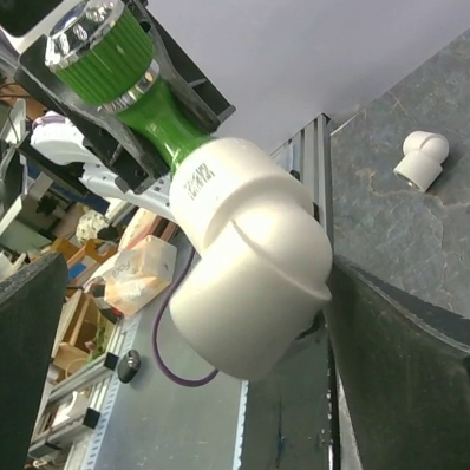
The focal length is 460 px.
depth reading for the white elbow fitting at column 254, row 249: 11 centimeters
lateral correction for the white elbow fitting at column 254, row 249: Right
